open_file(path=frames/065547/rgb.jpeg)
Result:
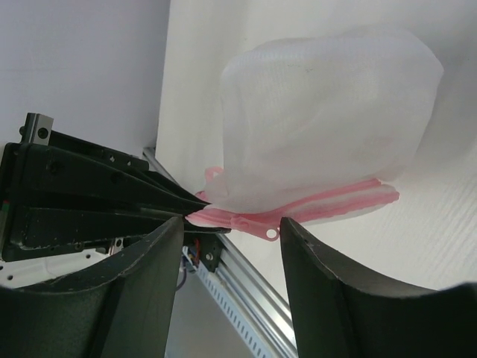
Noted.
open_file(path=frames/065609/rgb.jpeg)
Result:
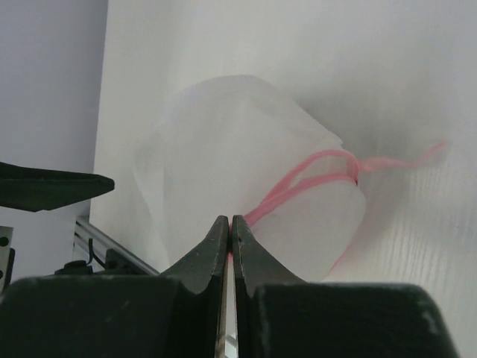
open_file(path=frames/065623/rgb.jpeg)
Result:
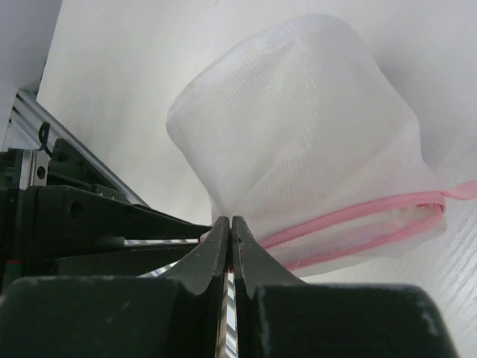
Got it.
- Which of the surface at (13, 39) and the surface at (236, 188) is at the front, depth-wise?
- The surface at (236, 188).
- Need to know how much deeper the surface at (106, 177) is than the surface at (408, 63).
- Approximately 20.3 cm.
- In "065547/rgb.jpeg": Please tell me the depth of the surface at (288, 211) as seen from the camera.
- Approximately 19.0 cm.
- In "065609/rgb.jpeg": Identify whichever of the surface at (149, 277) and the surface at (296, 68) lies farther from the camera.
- The surface at (296, 68).
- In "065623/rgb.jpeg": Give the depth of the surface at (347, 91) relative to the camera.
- Approximately 16.3 cm.
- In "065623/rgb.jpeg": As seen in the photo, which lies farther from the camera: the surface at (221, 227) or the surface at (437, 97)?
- The surface at (437, 97).
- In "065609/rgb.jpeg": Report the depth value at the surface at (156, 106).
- Approximately 50.0 cm.
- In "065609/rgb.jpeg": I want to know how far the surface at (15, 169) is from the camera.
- Approximately 14.7 cm.
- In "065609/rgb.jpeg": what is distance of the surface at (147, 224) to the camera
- Approximately 51.4 cm.
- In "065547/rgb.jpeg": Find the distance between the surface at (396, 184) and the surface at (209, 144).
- Approximately 32.3 cm.
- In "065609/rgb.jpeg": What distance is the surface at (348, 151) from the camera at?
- Approximately 27.2 cm.
